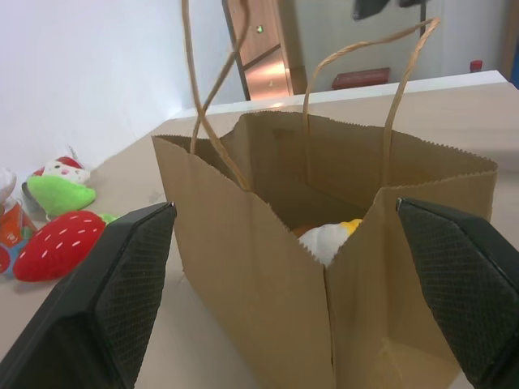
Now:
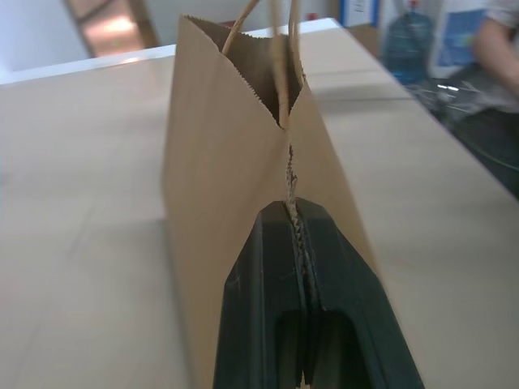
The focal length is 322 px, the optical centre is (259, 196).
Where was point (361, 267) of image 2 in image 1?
on the gripper
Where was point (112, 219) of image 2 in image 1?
hidden
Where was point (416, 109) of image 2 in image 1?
out of view
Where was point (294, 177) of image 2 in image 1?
moved
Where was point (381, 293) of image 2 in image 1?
on the gripper
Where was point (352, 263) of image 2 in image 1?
on the gripper
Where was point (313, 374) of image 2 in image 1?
on the gripper
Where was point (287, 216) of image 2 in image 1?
on the gripper
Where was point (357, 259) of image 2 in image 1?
on the gripper
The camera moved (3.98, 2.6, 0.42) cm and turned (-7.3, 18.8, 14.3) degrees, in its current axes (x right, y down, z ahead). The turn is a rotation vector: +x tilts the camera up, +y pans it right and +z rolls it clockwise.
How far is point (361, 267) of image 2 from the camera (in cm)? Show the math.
In image 1: it moves with the camera, so can't triangulate
Estimated depth ≈ 6.5 cm
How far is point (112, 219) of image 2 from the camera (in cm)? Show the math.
In image 1: hidden, so can't triangulate
Estimated depth ≈ 27.2 cm
